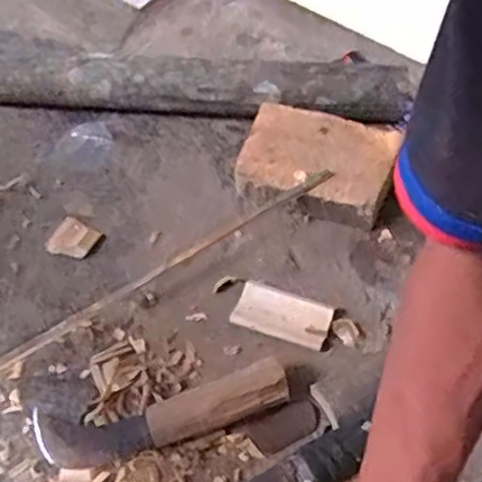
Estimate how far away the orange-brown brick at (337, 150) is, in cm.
78.5
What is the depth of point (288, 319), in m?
0.689
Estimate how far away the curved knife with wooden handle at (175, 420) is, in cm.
63.0
